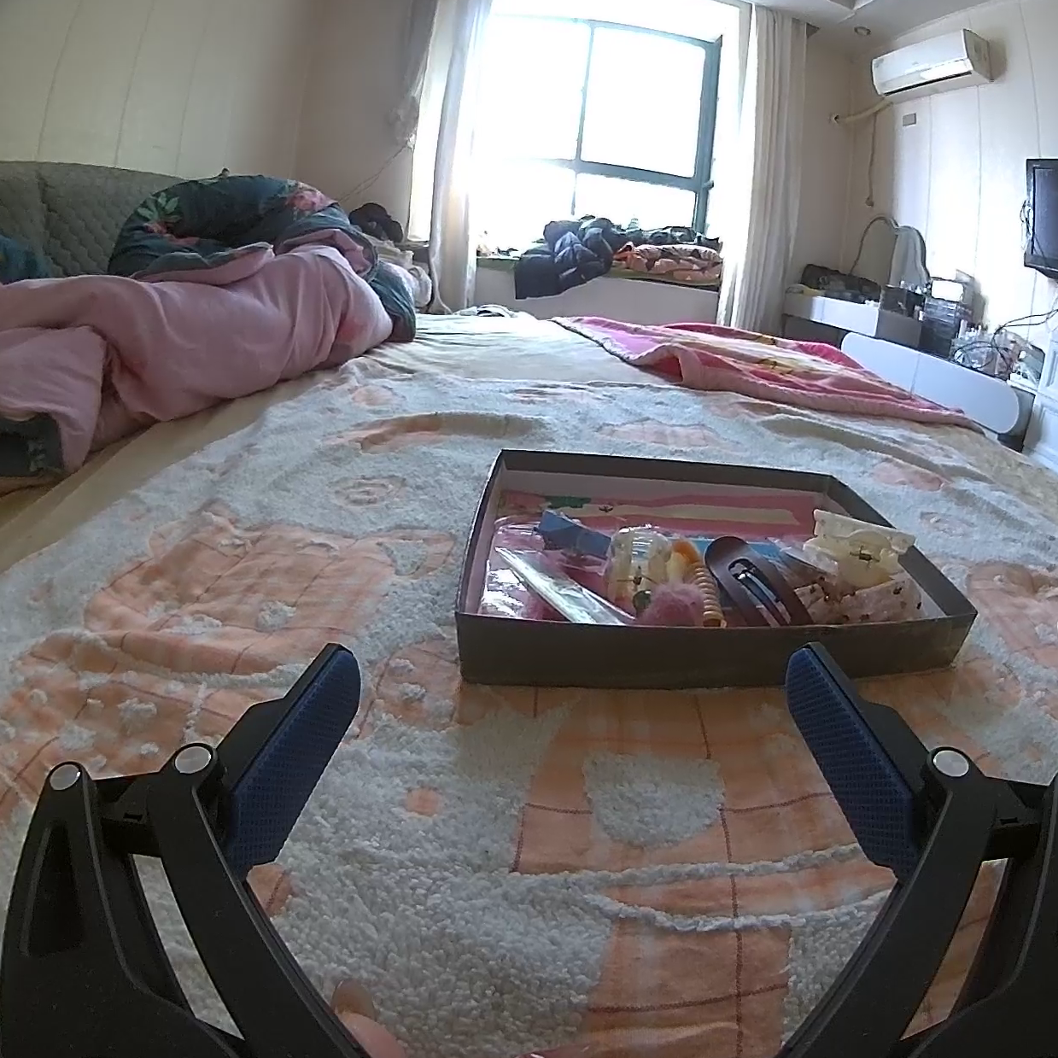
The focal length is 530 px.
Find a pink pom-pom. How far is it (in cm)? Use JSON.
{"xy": [677, 604], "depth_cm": 25.1}
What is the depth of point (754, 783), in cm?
18.6
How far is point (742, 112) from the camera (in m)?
2.34
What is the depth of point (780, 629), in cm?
22.8
